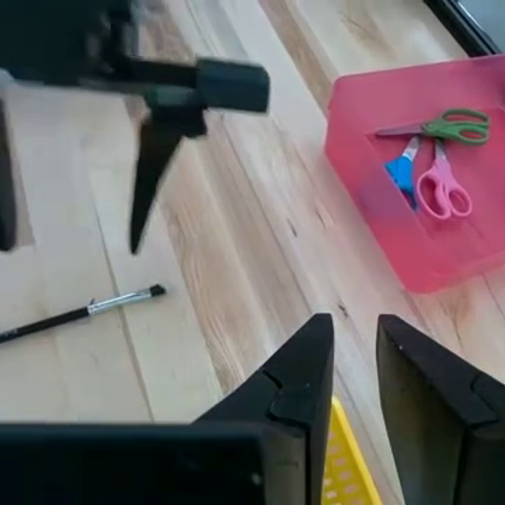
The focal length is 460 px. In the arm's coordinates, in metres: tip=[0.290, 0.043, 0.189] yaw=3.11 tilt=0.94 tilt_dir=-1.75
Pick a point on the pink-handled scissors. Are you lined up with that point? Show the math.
Pink-handled scissors: at (442, 195)
Spot straight below the gripper: (262, 461)
Offset right in the image ~ 0.145 m
Offset up in the image ~ 0.223 m
Image right, in the arm's axes = (cos(yaw), sin(yaw)) = (cos(3.11), sin(3.11)) = (-1.000, 0.032)
Image up, in the arm's axes = (-sin(yaw), cos(yaw)) = (-0.032, -1.000)
Move = offset right * image right + offset up * image up = 0.145 * (-1.000, 0.032) + 0.223 * (-0.032, -1.000) = (-0.152, -0.218) m
New position = tip + move = (0.290, 0.043) + (-0.152, -0.218) = (0.138, -0.175) m
Distance to move = sqrt((-0.152)**2 + (-0.218)**2) = 0.266 m
Lined up (within 0.02 m)? 0.266 >= 0.02, so no
